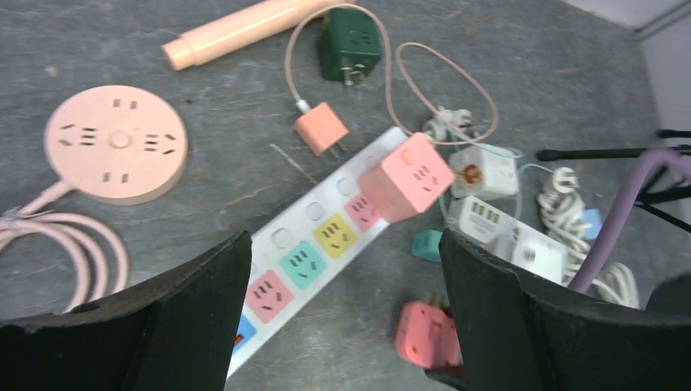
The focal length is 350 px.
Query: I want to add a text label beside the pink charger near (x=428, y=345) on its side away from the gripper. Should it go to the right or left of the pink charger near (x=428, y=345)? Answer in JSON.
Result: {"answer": "right"}
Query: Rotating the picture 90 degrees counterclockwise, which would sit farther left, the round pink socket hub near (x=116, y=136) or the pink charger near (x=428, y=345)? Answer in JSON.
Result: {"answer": "the round pink socket hub"}
